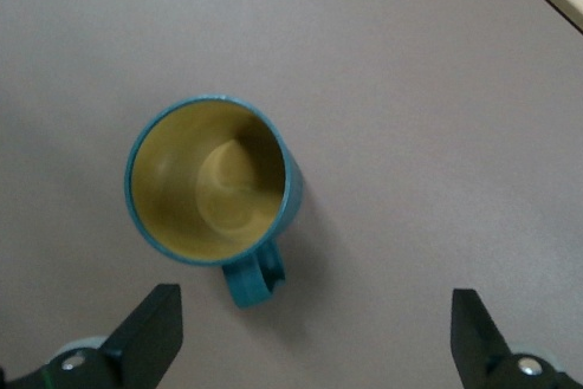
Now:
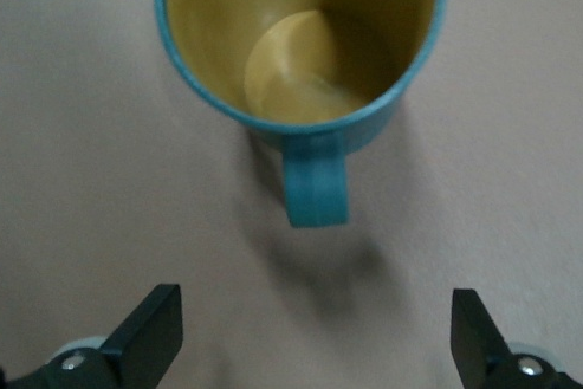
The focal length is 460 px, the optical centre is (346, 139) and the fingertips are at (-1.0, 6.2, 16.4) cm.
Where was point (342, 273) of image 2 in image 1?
[296, 317]
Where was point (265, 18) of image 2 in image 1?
[201, 153]
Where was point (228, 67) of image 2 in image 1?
[183, 212]
